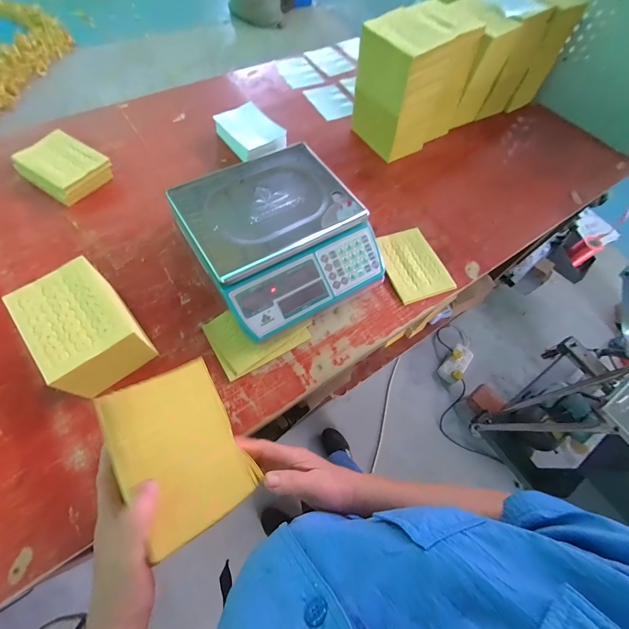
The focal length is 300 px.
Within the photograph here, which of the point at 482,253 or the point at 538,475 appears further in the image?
the point at 538,475

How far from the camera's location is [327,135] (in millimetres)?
838

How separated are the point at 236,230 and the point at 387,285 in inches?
12.07

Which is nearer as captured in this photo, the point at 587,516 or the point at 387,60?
the point at 587,516

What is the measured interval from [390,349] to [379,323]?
0.639m

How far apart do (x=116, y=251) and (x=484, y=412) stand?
1348mm

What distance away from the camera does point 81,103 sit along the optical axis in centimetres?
193.9

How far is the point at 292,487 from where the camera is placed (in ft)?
0.999

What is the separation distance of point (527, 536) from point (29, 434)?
2.016 ft

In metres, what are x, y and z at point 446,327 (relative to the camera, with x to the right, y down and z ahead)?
(0.660, 0.067, 1.542)

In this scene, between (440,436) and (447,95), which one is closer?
(447,95)

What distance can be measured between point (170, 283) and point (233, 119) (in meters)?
0.437

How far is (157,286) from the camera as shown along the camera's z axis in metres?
0.557

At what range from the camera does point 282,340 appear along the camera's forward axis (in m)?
0.530

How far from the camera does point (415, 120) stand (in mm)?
742

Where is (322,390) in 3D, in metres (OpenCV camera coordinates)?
(0.025, 0.246, 0.959)

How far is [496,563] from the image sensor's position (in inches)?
7.79

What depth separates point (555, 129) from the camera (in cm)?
83.3

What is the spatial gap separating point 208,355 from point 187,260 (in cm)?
20.3

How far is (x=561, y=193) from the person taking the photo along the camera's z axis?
0.778m

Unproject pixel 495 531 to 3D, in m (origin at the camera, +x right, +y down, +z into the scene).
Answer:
(0.131, 0.159, 0.220)

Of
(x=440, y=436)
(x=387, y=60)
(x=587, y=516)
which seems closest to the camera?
(x=587, y=516)

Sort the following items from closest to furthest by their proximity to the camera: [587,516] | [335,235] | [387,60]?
[587,516] < [335,235] < [387,60]
